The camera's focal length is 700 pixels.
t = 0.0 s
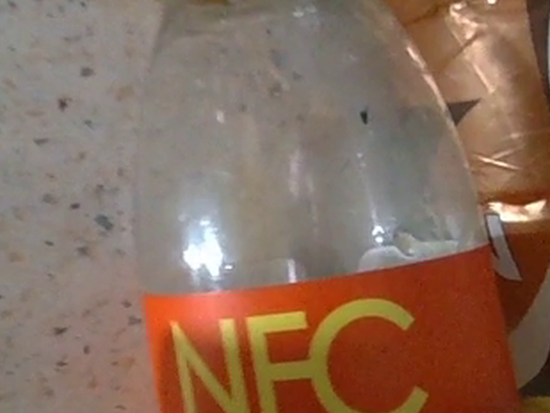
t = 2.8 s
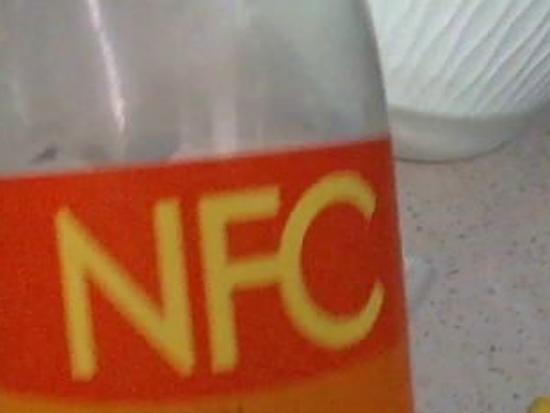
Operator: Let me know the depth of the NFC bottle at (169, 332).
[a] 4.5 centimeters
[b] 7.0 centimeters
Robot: b
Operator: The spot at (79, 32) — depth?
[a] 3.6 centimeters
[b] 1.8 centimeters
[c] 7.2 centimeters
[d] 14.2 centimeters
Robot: c
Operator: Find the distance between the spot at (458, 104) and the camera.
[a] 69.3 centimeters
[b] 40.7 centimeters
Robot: b
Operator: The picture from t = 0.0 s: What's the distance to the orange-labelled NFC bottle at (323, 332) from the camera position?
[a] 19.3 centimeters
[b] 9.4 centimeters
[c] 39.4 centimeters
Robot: b
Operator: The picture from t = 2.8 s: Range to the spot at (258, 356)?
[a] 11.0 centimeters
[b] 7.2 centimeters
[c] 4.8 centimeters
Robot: b
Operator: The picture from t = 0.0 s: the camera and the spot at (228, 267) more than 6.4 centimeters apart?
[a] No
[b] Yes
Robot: b
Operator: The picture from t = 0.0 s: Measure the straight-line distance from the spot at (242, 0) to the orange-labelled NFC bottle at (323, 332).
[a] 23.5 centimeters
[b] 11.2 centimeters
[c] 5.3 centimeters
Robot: c
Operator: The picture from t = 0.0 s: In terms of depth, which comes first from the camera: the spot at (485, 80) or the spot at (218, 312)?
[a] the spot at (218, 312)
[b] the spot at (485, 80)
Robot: a
